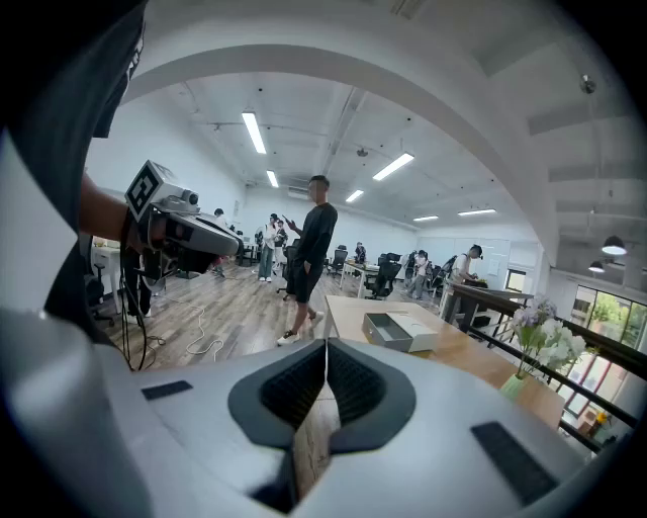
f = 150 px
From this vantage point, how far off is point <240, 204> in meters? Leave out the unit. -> 5.24
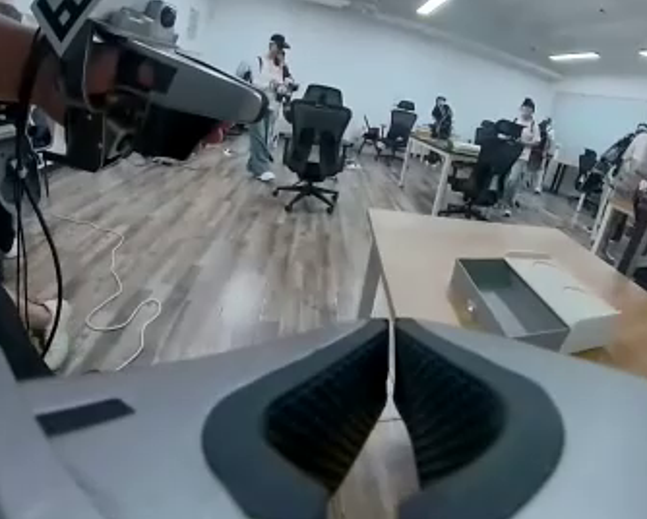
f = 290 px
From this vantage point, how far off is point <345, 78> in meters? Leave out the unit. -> 4.86
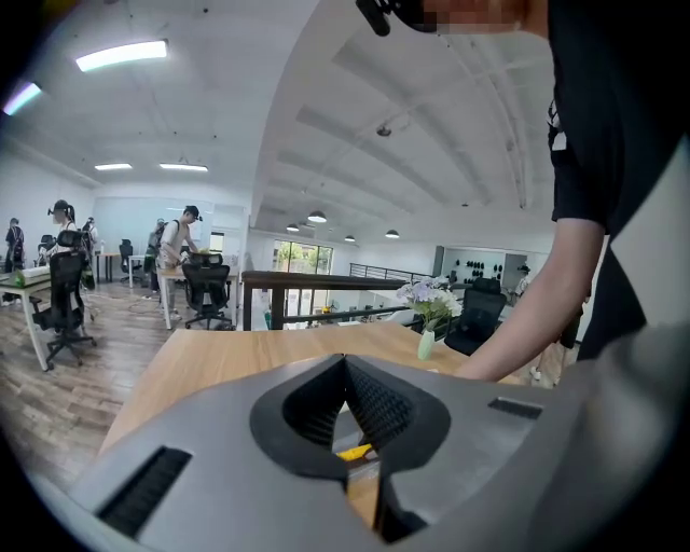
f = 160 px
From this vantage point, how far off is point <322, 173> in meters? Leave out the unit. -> 4.27
